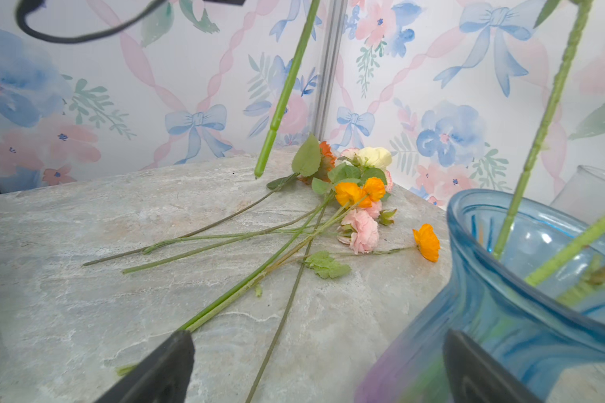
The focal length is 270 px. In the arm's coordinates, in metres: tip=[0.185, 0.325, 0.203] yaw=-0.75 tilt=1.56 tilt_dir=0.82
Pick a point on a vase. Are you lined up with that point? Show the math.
Vase: at (488, 311)
Spot straight below the gripper: below the image
Gap right in the image: about 0.079 m
Gap up in the image: about 0.023 m
Image right, in the arm's axes = (cos(yaw), sin(yaw)) = (cos(-0.75), sin(-0.75)) = (0.732, -0.682)
Image up, in the arm's axes = (-sin(yaw), cos(yaw)) = (0.682, 0.732)
Move = gap right * image right + gap up * image up = 0.079 * (0.732, -0.682) + 0.023 * (0.682, 0.732) = (0.074, -0.037) m
Target = tip + move = (0.185, 0.325) + (0.074, -0.037) = (0.259, 0.288) m
Distance to move = sqrt(0.074^2 + (-0.037)^2) = 0.083 m
Lined up (within 0.02 m)? 0.083 >= 0.02, so no
